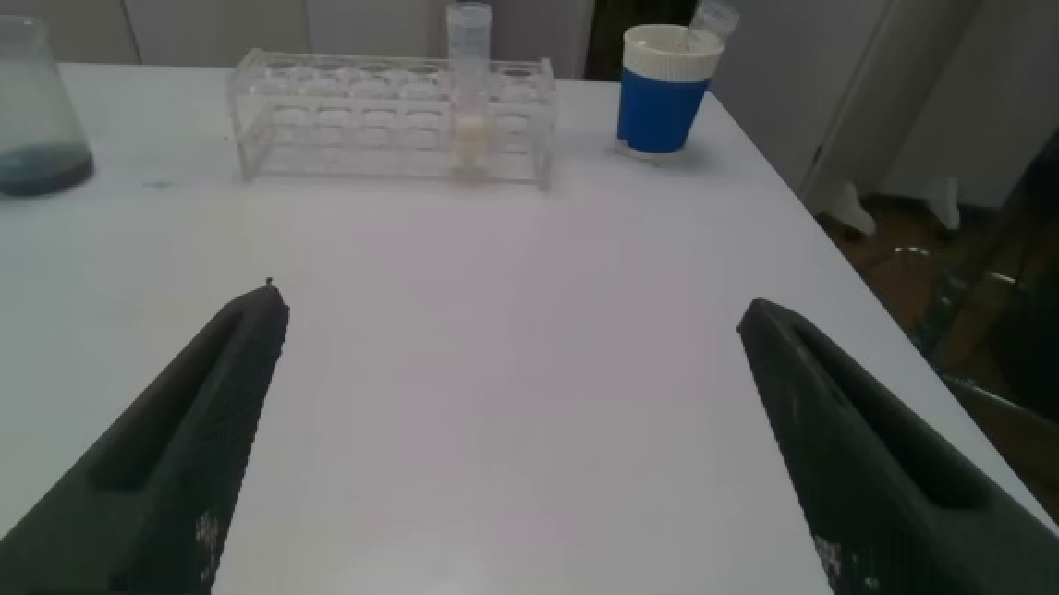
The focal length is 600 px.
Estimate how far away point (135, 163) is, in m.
0.480
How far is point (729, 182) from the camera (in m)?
0.482
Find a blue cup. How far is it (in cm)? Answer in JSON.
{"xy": [671, 54], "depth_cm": 44.2}
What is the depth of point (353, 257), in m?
0.389
